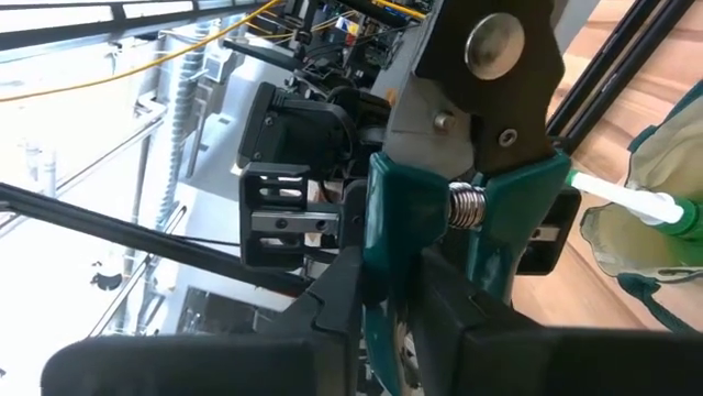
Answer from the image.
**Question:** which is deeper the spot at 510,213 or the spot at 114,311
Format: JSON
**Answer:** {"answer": "spot at 114,311"}

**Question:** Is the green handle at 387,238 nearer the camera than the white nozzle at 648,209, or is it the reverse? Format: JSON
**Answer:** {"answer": "green handle"}

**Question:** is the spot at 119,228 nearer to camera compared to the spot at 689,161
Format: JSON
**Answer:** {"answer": false}

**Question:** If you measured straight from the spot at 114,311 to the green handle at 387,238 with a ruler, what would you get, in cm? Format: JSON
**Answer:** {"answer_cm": 506.9}

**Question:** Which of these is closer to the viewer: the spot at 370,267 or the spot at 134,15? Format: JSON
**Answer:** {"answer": "spot at 370,267"}

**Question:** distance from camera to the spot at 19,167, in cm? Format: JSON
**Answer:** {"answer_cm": 265.5}

